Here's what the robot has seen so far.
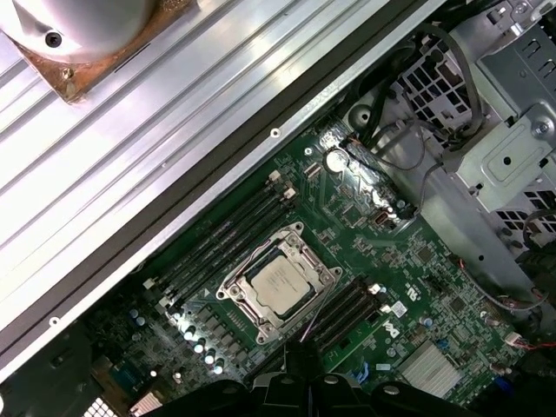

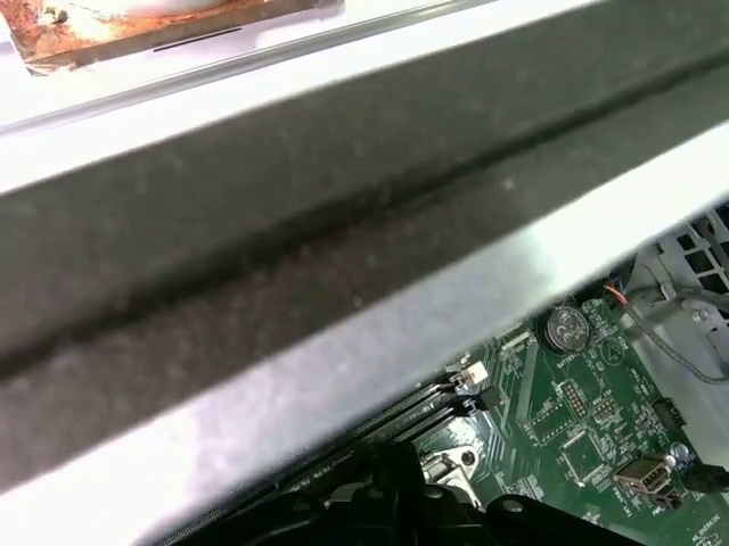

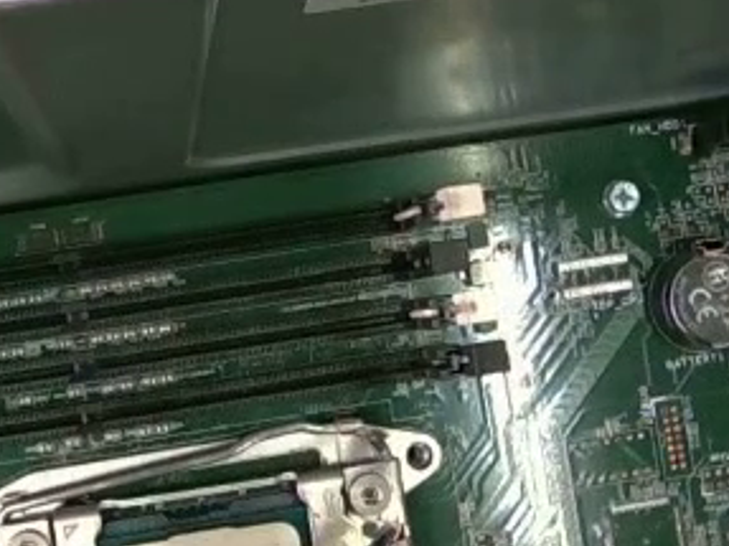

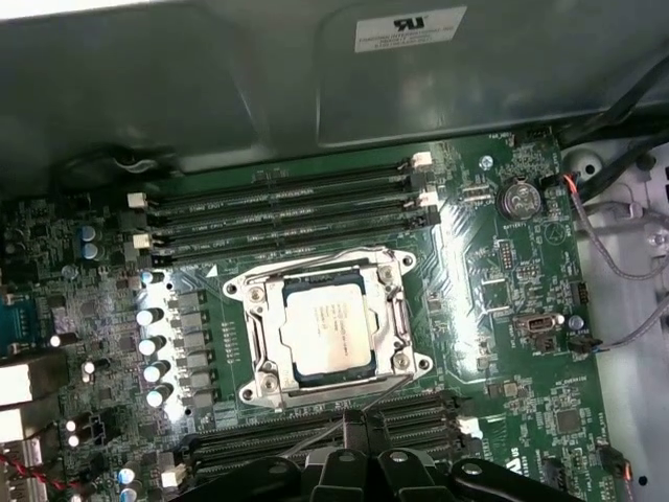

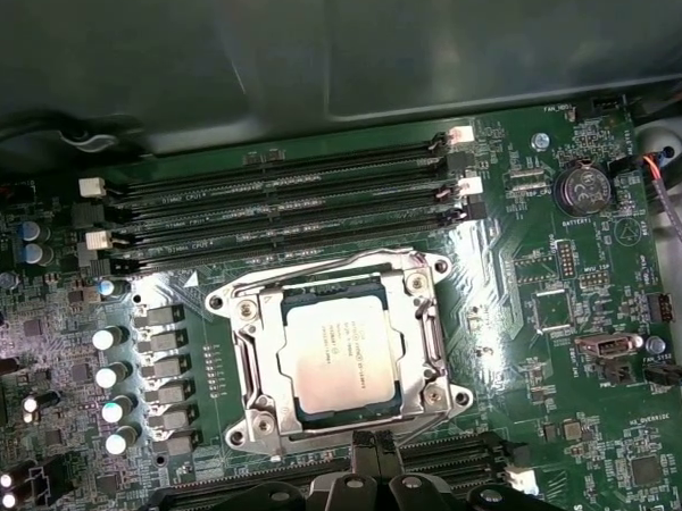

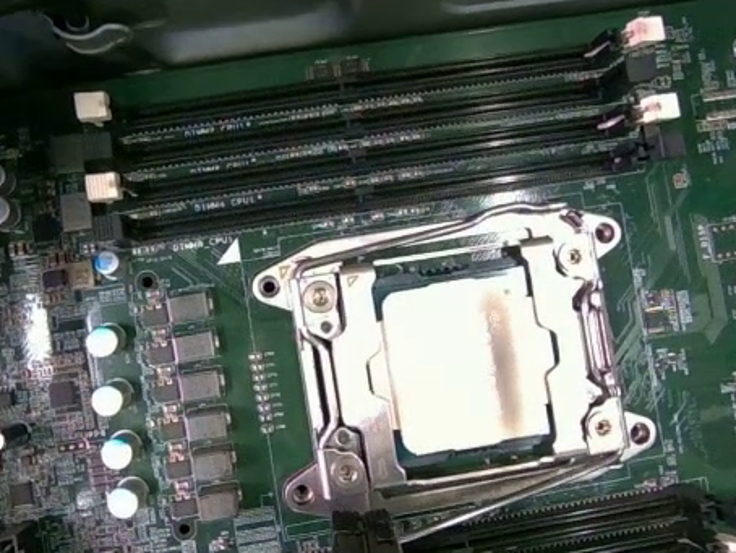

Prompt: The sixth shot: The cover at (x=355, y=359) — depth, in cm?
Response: Somewhere near 16.8cm.

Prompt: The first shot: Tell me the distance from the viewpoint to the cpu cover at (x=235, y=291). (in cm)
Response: Approximately 30.9cm.

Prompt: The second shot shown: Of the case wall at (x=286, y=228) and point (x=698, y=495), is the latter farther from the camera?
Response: Yes

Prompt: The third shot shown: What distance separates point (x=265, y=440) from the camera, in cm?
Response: The camera is 20.5cm from point (x=265, y=440).

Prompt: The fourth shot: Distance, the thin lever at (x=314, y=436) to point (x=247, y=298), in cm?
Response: About 8.0cm, straight-line.

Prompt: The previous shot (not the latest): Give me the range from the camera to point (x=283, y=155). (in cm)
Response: 18.9cm, roughly.

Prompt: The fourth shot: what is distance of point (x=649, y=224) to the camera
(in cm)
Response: Estimated at 24.4cm.

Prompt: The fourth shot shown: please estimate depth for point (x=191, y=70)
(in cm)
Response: The depth is 12.5cm.

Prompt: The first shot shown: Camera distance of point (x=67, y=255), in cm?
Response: 32.9cm.

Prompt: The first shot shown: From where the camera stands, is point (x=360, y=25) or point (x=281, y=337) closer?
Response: Should be point (x=360, y=25).

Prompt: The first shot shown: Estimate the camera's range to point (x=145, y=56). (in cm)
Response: Point (x=145, y=56) sits about 32.9cm away.

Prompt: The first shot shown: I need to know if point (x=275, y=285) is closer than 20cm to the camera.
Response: No

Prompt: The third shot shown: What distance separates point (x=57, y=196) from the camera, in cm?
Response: It's 19.8cm away.

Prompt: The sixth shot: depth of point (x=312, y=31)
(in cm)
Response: Somewhere near 17.2cm.

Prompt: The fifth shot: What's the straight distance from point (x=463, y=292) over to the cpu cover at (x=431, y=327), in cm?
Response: ~2.1cm

